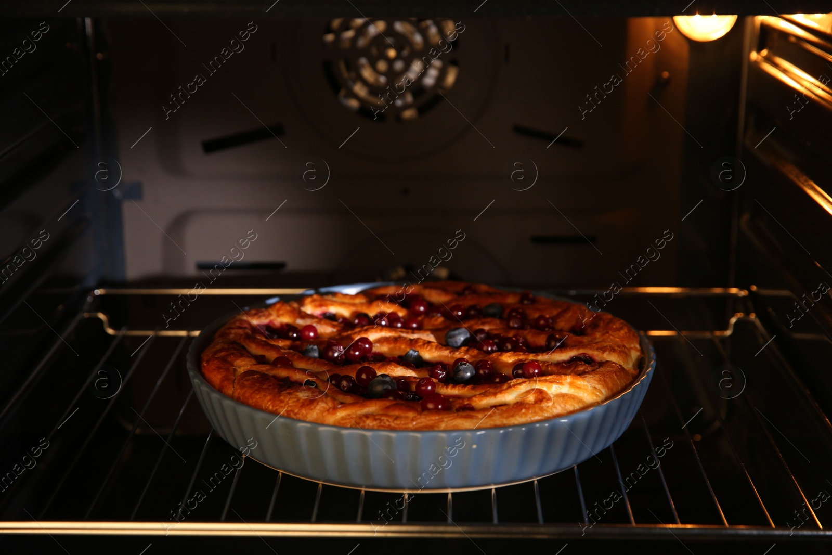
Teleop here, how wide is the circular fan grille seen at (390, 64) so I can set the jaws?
10.4 cm

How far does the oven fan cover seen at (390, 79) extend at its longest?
16.1 cm

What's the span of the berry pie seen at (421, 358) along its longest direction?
29.6 cm

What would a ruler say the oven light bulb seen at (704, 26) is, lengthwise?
3.9 cm

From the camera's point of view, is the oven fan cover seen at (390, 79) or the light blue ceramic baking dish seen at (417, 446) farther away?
The oven fan cover

